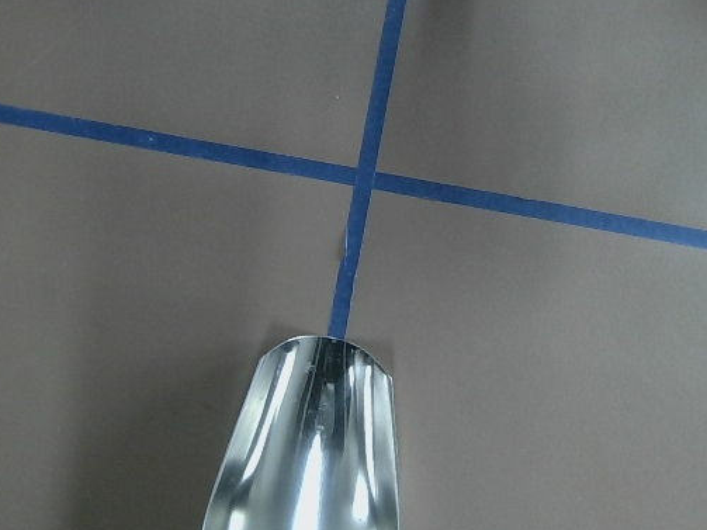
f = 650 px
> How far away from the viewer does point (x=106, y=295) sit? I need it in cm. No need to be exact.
35
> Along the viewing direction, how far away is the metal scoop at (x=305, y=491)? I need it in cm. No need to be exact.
33
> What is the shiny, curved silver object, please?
A metal scoop
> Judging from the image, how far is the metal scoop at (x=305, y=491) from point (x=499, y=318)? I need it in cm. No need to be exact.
14
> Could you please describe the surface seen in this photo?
Grey surface with crossing blue lines
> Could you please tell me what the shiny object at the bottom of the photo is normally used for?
Picking up loose or granular material
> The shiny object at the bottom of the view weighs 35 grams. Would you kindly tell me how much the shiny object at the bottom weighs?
It weighs 35 grams.
